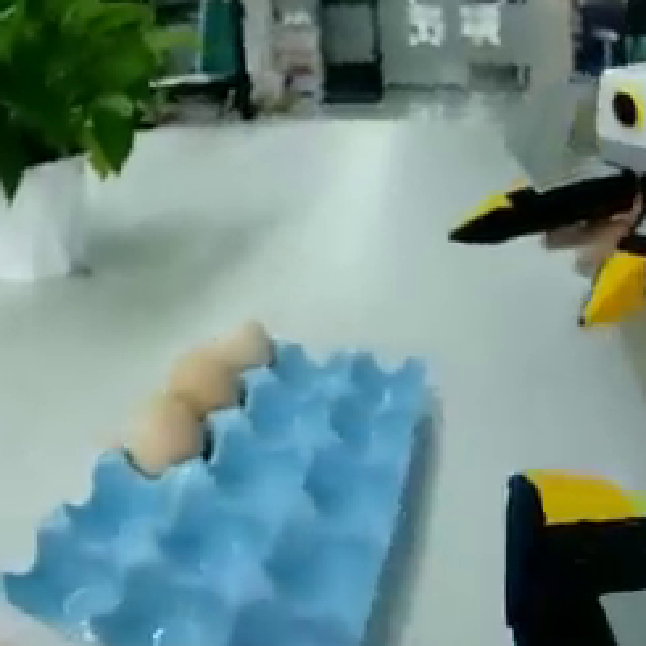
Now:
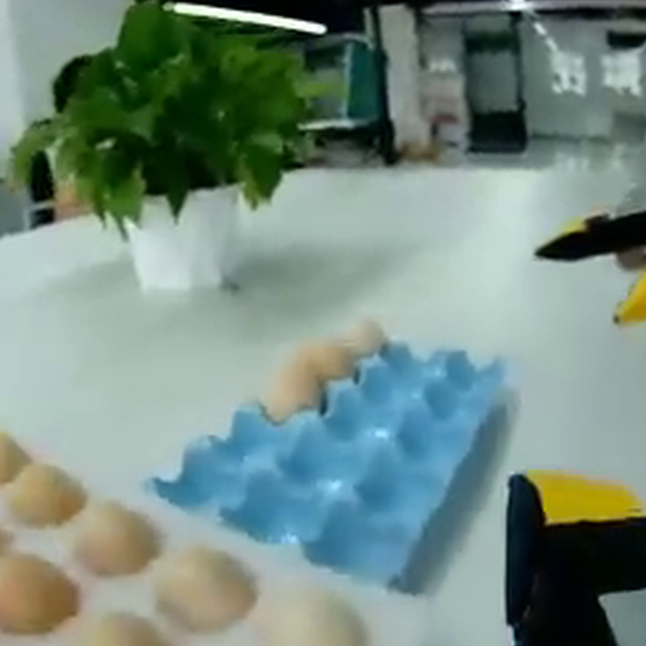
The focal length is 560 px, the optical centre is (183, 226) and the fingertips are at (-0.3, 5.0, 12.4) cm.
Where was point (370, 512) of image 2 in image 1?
[289, 601]
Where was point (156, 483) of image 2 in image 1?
[7, 580]
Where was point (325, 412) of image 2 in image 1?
[210, 457]
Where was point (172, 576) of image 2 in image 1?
out of view
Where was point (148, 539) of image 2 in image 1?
out of view
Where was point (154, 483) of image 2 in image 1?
[3, 581]
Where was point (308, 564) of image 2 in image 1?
out of view
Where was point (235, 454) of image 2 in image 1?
[102, 526]
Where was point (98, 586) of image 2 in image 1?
out of view
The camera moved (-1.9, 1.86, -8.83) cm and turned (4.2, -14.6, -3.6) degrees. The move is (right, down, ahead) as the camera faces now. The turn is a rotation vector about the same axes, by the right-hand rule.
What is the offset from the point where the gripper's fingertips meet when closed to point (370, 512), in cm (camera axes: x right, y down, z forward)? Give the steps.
Match in image 1: (289, 601)
Lens distortion: too large to triangulate
Depth by eye: about 23.8 cm
Right of the camera: about 9.2 cm
Down from the camera: about 14.1 cm
From the fingertips = (right, down, depth) - fingertips = (9.2, 14.1, 23.8) - (-0.3, 5.0, 12.4) = (9.5, 9.1, 11.4) cm
Between the fingers? no
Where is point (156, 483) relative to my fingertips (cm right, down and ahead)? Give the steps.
Match in image 1: (7, 580)
Lens distortion: too large to triangulate
Depth by eye: about 28.3 cm
Right of the camera: about -1.4 cm
Down from the camera: about 14.1 cm
From the fingertips = (right, down, depth) - fingertips = (-1.4, 14.1, 28.3) - (-0.3, 5.0, 12.4) = (-1.1, 9.1, 15.9) cm
Between the fingers? no
